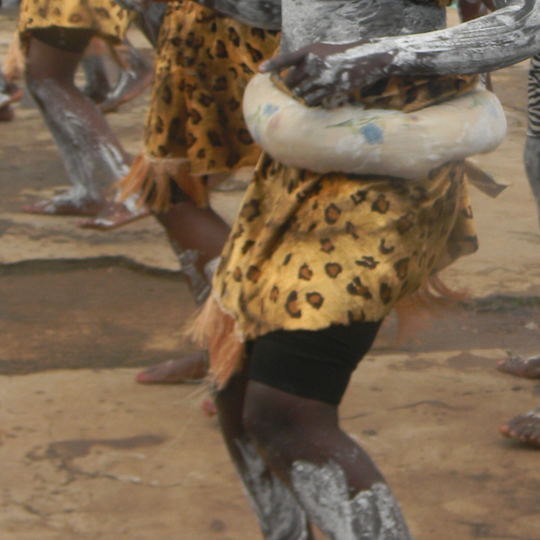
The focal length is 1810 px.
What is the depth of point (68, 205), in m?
5.153
